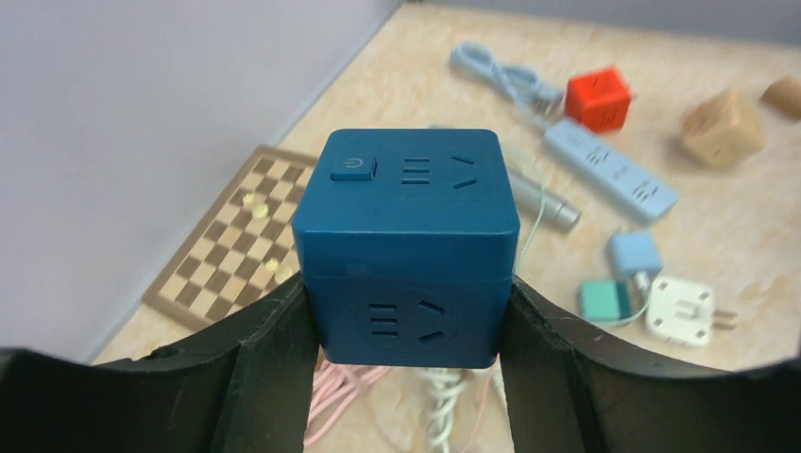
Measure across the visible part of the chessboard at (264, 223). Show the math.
Physical size: about 28.3 cm
Edges: (187, 325), (314, 159)
Size in the image = sqrt((314 - 187)^2 + (325 - 159)^2) = 209 px
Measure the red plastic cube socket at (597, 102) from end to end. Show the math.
Physical size: about 7.9 cm
Edges: (589, 73), (606, 131)
Size in the image = sqrt((606 - 589)^2 + (131 - 73)^2) = 60 px
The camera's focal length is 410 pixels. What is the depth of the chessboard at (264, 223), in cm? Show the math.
Distance = focal length * physical size / size in the image = 410 * 28.3 / 209 = 55.5 cm
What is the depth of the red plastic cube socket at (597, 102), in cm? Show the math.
Distance = focal length * physical size / size in the image = 410 * 7.9 / 60 = 54.0 cm
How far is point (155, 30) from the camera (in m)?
0.50
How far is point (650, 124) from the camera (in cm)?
53.7
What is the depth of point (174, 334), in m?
0.54
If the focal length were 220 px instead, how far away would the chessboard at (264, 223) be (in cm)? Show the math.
Distance = focal length * physical size / size in the image = 220 * 28.3 / 209 = 29.8 cm
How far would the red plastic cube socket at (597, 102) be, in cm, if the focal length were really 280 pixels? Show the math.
Distance = focal length * physical size / size in the image = 280 * 7.9 / 60 = 36.9 cm
